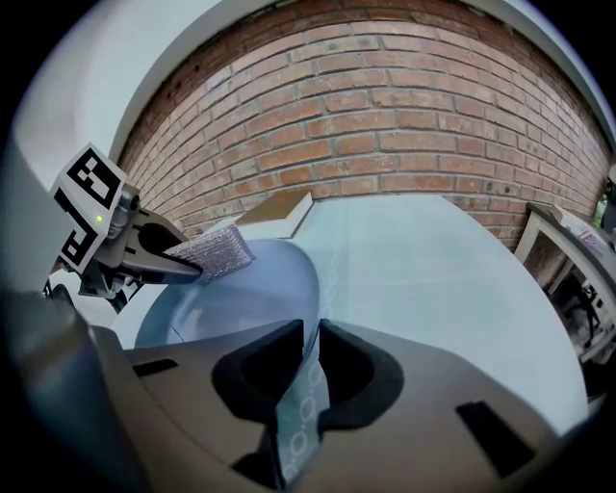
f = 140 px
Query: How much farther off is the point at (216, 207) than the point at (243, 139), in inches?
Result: 7.0
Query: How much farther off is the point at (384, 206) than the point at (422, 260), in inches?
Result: 6.6
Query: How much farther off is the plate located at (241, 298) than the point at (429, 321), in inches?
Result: 2.5
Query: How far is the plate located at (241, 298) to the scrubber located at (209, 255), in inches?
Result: 2.7
